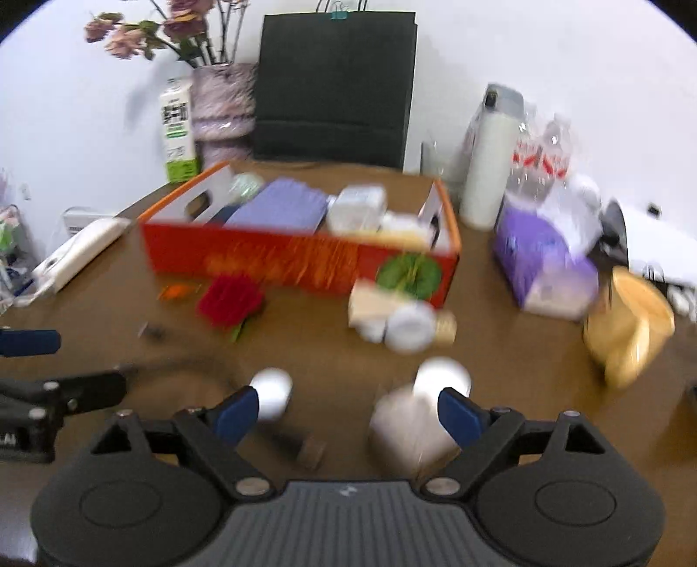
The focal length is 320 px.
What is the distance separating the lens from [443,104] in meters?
0.481

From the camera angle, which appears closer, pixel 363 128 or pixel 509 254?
pixel 509 254

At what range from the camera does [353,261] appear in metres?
0.282

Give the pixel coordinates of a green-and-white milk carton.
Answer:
(178,130)

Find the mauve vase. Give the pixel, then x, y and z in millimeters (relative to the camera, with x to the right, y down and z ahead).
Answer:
(224, 109), at (-220, -356, 454)

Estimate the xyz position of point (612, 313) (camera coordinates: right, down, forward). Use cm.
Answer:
(26.9, 0.0, 25.4)

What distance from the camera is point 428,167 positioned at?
0.501m

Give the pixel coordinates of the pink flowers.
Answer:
(130, 34)

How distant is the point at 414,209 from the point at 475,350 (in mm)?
274

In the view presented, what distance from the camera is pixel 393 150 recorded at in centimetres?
45.6

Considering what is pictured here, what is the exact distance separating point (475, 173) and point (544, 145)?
0.173 m

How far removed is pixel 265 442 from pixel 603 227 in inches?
27.01

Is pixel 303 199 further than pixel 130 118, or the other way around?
pixel 130 118

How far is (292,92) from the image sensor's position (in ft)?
1.415

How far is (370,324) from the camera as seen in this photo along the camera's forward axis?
0.277 metres

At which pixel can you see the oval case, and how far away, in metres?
(272, 392), 0.216 metres

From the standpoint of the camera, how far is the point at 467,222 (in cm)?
49.0

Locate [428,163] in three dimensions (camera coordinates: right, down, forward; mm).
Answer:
(131, -254, 498)

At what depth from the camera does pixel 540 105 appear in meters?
0.425

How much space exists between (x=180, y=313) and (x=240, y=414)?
0.217 m

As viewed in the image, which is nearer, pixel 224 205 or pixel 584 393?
pixel 584 393

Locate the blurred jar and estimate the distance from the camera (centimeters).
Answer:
(414,418), 18.4 centimeters
